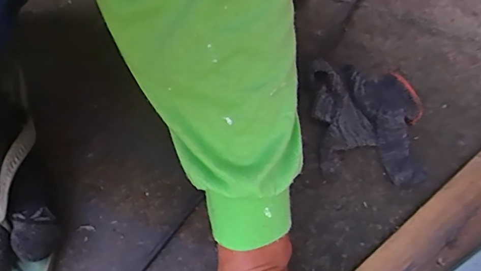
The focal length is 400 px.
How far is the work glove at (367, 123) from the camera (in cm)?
43.0
